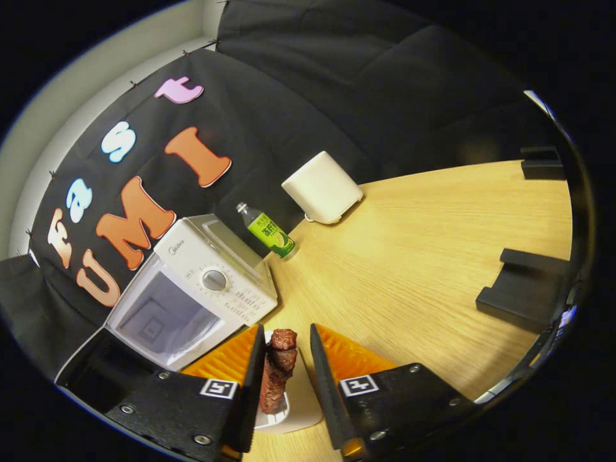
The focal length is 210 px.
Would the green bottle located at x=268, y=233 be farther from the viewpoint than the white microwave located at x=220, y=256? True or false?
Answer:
True.
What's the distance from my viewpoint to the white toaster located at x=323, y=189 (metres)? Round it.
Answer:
Approx. 0.43 metres.
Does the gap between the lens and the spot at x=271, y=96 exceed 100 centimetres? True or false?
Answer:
False.
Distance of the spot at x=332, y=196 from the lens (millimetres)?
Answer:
Approx. 440 millimetres.
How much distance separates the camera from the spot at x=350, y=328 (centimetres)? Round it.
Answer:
Approx. 20 centimetres.
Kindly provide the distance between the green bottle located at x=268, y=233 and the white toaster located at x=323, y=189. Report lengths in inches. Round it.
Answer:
Approx. 7 inches.
